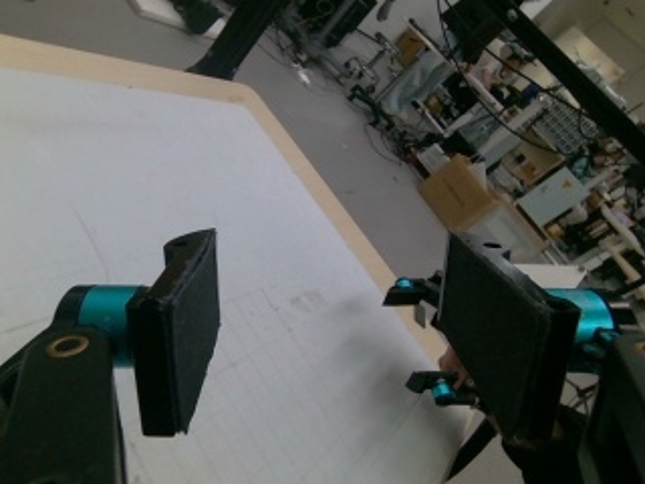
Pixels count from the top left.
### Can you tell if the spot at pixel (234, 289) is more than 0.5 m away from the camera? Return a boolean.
false

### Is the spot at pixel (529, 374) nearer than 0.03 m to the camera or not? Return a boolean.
false

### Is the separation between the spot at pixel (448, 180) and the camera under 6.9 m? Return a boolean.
true

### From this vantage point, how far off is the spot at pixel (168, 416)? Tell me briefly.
The depth of the spot at pixel (168, 416) is 0.072 m.

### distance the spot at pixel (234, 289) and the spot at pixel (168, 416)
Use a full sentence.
The actual distance between the spot at pixel (234, 289) and the spot at pixel (168, 416) is close to 0.315 m.

